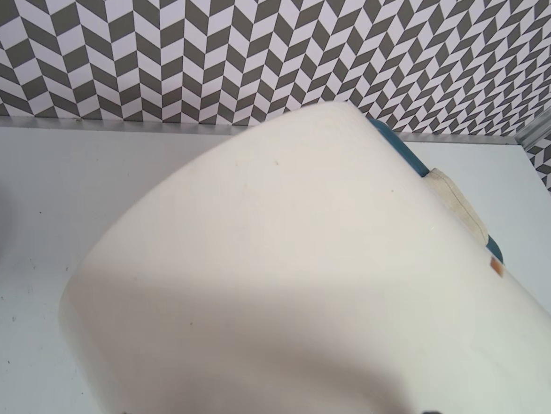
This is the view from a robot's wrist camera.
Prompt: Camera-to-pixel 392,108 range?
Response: Seen from the camera, pixel 392,108 lies at a depth of 56.9 centimeters.

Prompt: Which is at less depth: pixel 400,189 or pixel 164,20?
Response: In the comparison between pixel 400,189 and pixel 164,20, the closer to the camera is pixel 400,189.

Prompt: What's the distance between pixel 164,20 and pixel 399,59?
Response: Measured in 3D, the distance from pixel 164,20 to pixel 399,59 is 32.4 centimeters.

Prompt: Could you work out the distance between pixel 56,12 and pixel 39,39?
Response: Pixel 39,39 lies at a distance from pixel 56,12 of about 3.6 centimeters.

